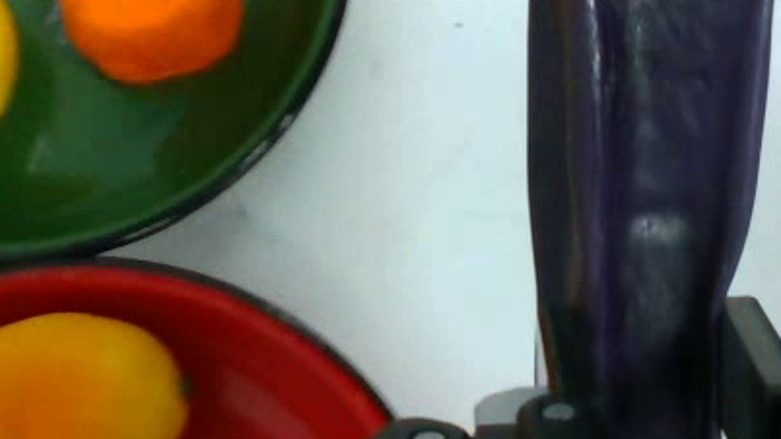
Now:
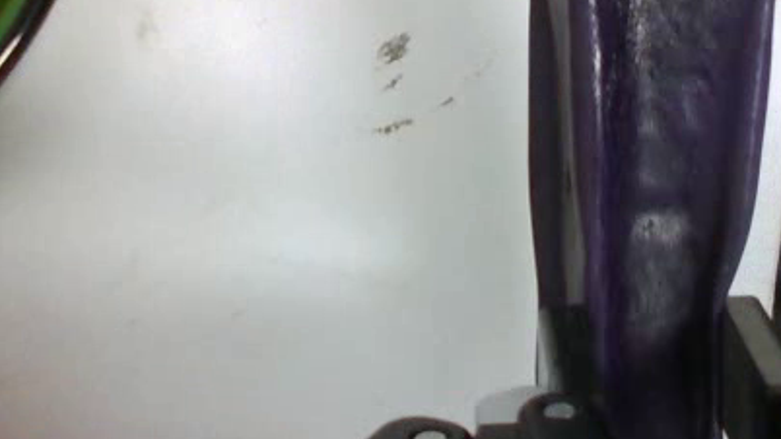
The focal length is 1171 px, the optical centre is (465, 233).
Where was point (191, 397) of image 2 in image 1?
[431, 307]
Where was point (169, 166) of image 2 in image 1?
[402, 154]
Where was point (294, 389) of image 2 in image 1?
[499, 298]
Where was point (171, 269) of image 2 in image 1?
[410, 223]
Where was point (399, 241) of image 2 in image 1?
hidden
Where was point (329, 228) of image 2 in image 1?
[511, 188]
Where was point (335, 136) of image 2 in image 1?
[509, 127]
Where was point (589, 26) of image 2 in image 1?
moved
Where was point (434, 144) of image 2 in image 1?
hidden
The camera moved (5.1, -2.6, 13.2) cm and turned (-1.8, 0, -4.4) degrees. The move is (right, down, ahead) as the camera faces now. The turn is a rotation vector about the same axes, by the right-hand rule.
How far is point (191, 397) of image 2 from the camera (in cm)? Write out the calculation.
In image 1: (431, 307)
Lens distortion: small
Without the rotation = (431, 307) rotated by (1.8, 0, 4.4) degrees = (427, 267)
Disparity in x = 427 − 191 = 236 px
Pixels from centre = 427 − 465 = -38 px
Depth = (focal length × move right − pixels from centre × move ahead) ÷ disparity = (1171 × 5.1 − (-38) × 13.2) ÷ 236 = (5972.1 − (-501.6)) ÷ 236 = 6473.7 ÷ 236 = 27.4 cm
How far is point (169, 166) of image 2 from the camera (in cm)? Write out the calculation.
In image 1: (402, 154)
Lens distortion: small
Without the rotation = (402, 154) rotated by (1.8, 0, 4.4) degrees = (410, 112)
Disparity in x = 410 − 169 = 241 px
Pixels from centre = 410 − 465 = -55 px
Depth = (focal length × move right − pixels from centre × move ahead) ÷ disparity = (1171 × 5.1 − (-55) × 13.2) ÷ 241 = (5972.1 − (-726)) ÷ 241 = 6698.1 ÷ 241 = 27.8 cm
